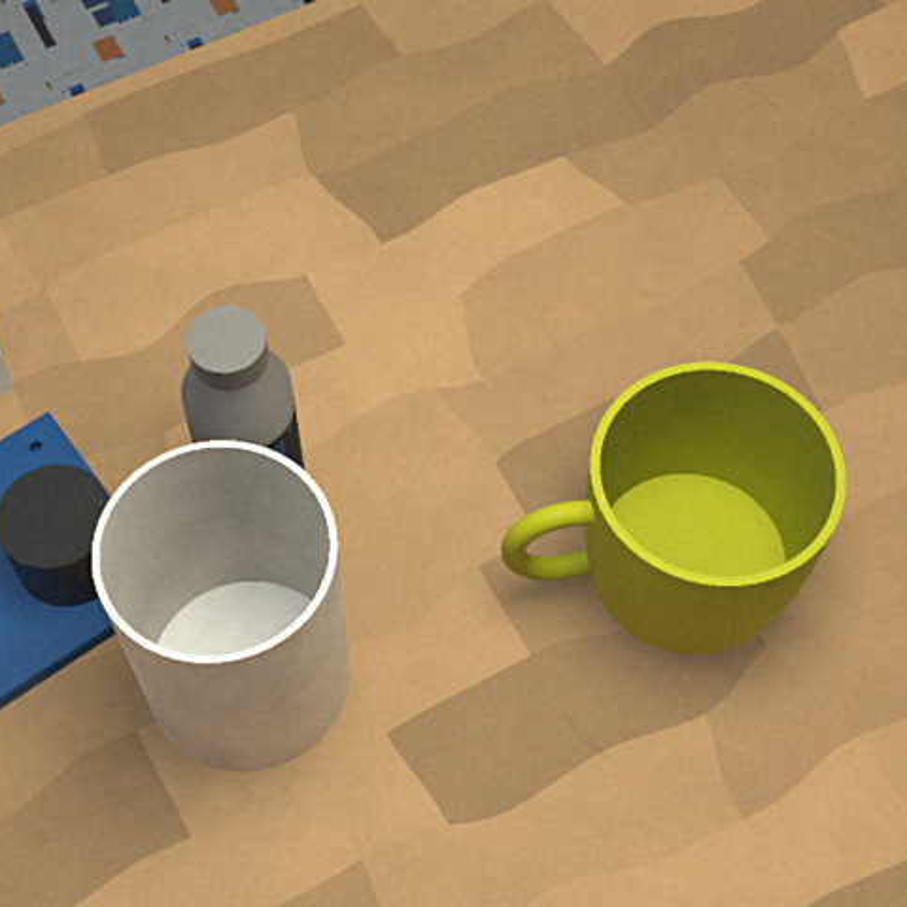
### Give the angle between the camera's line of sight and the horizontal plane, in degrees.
61°

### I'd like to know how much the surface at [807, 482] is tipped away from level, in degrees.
87°

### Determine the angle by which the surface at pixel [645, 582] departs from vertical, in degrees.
1°

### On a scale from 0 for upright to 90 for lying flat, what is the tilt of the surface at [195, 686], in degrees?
0°

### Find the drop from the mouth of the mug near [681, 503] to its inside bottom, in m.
0.078 m

